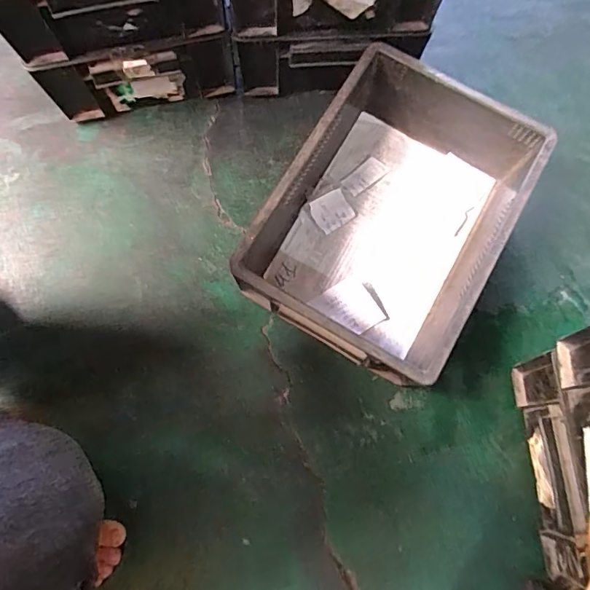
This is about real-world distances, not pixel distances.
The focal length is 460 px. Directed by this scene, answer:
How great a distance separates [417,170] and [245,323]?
1.050 ft

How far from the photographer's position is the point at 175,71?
0.584 metres

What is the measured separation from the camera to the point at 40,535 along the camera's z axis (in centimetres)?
21.4

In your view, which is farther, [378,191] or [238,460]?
[378,191]

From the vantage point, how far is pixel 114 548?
50.2 centimetres

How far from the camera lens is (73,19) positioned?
1.562 feet

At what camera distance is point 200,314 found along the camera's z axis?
1.947 ft

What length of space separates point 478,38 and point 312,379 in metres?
0.570

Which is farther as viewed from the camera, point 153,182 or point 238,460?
point 153,182

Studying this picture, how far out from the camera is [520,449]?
1.848 ft

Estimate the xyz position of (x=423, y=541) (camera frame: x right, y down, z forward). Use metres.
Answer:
(0.148, 0.284, 0.530)

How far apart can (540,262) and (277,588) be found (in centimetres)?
52.1

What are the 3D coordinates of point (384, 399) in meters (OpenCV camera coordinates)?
(0.111, 0.129, 0.569)

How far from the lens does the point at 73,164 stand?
2.064 ft

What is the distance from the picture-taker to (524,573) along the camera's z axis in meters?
0.514

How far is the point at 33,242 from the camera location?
0.611m

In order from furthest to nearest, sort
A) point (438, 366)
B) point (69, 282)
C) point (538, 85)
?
point (538, 85)
point (69, 282)
point (438, 366)

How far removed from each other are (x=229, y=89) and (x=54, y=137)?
0.822ft

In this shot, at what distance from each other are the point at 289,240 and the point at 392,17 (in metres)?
0.292

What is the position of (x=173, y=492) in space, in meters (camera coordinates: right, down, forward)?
(-0.142, 0.231, 0.537)

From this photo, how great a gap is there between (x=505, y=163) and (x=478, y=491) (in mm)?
414

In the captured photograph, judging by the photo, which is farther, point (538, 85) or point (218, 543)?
point (538, 85)

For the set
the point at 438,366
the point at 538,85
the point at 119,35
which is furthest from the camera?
the point at 538,85
